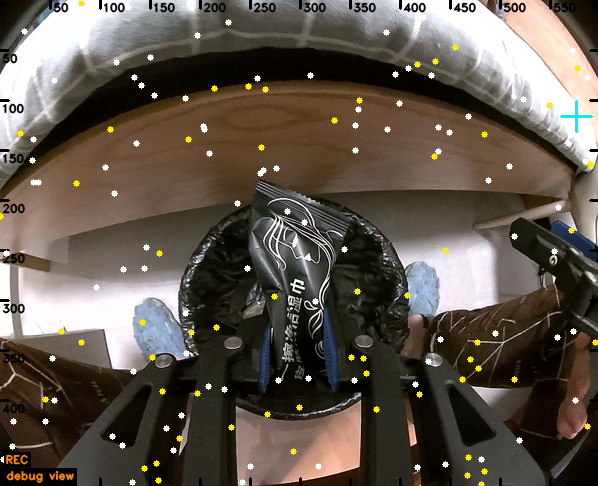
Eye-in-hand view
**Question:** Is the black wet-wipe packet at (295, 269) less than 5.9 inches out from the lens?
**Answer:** Yes.

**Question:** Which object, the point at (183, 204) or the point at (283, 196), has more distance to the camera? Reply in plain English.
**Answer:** That's the point at (183, 204).

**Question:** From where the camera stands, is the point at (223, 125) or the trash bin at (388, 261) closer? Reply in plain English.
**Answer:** The point at (223, 125), it seems.

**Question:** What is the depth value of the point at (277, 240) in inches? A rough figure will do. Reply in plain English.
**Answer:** I'd estimate 4 inches.

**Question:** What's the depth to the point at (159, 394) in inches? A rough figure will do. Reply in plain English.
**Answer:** 2 inches.

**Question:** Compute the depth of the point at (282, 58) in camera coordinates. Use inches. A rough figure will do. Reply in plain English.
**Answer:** It's 4 inches away.

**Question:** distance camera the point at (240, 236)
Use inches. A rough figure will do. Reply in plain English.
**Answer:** Around 12 inches.

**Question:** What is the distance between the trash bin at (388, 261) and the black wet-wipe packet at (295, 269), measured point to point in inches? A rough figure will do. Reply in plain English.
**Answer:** approx 8 inches

